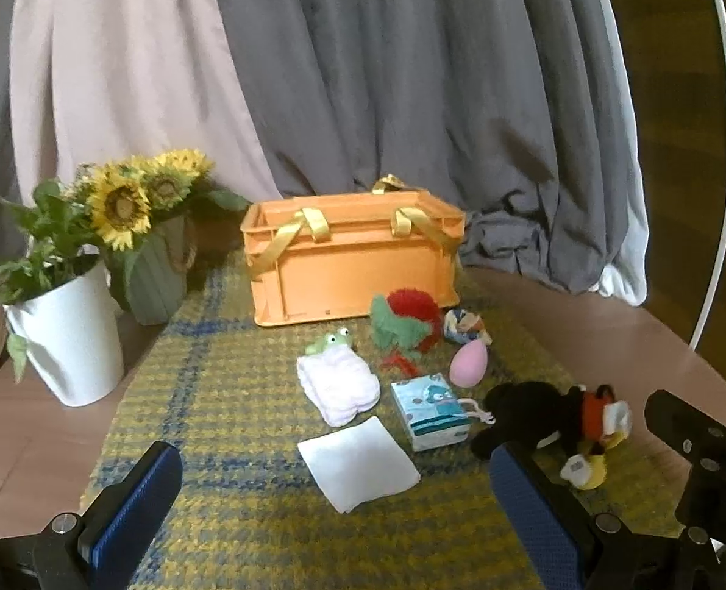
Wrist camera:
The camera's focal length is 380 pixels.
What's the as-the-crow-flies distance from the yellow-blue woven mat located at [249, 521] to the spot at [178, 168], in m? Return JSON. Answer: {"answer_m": 0.485}
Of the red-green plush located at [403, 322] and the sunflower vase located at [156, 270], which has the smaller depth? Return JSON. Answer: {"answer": "red-green plush"}
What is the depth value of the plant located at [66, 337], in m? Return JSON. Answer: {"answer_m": 0.308}
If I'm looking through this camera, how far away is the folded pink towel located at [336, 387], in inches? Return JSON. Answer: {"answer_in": 12.7}
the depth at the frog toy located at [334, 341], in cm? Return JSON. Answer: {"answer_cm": 38.9}
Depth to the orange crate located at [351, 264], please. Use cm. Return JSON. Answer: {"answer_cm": 48.3}
